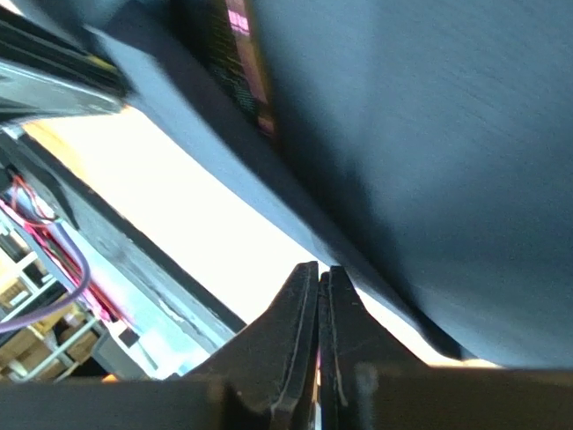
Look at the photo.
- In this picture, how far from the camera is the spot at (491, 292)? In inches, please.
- 4.8in
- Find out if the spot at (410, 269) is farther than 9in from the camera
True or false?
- false
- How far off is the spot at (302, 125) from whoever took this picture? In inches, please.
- 5.2in
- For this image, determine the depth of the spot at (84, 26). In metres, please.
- 0.190m
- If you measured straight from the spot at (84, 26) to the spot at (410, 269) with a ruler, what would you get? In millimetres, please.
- 133mm
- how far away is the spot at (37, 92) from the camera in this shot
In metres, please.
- 0.181m
